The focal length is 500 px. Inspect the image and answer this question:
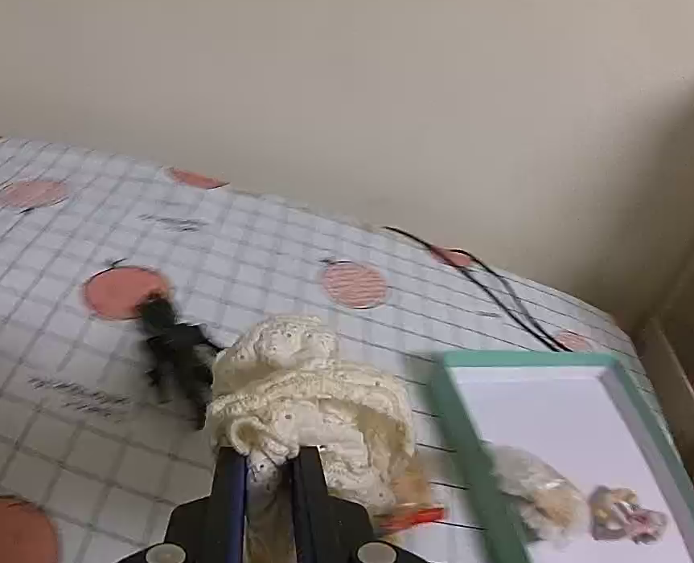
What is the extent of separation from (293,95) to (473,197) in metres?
0.234

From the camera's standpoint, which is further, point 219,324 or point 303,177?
point 303,177

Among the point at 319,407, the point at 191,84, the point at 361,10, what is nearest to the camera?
the point at 319,407

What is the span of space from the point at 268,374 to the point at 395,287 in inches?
13.41

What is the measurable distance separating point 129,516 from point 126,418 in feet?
0.209

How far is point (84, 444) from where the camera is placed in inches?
9.27

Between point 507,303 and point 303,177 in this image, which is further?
point 303,177

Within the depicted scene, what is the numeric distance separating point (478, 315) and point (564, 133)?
244 millimetres

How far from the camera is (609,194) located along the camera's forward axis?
1.811 feet

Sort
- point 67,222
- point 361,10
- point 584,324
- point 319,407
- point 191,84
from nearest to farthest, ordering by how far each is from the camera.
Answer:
point 319,407 < point 67,222 < point 361,10 < point 191,84 < point 584,324

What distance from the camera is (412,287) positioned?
0.472 meters

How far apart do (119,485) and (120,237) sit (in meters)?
0.237

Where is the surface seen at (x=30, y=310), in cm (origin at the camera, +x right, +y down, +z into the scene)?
(-22.1, 1.6, 29.6)

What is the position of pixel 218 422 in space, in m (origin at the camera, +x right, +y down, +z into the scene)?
(-0.031, 0.034, 0.114)

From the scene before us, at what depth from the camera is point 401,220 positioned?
1.916 feet

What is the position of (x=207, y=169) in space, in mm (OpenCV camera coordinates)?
(-157, -133, 549)

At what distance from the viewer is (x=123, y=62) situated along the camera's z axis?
476 mm

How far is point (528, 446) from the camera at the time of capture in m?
0.349

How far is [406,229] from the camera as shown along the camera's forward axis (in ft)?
1.929

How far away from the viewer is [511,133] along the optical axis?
523 mm

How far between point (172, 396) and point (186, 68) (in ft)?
1.222

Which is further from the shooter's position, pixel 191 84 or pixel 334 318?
pixel 191 84

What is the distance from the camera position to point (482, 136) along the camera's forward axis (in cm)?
52.6
